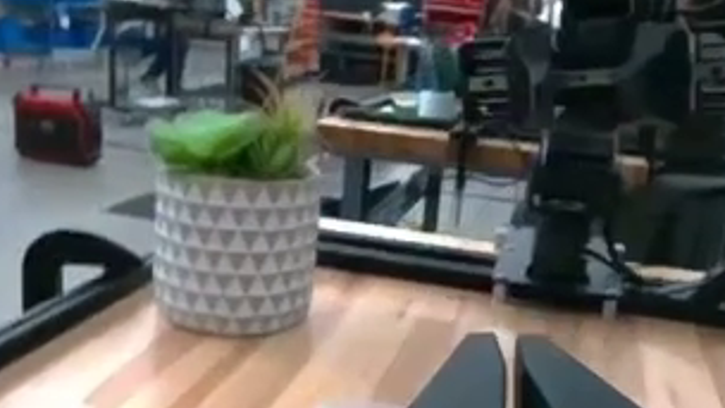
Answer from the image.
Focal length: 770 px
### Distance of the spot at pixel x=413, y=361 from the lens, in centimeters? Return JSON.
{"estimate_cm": 60.5}

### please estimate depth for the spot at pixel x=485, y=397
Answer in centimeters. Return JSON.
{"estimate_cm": 8.2}

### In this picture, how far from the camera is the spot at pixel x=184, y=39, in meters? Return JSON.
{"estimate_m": 5.250}

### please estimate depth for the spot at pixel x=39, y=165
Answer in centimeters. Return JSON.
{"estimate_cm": 462.0}

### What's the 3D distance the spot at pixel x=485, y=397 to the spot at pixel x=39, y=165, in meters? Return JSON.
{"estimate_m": 4.895}

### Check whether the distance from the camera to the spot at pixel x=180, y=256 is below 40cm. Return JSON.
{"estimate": false}

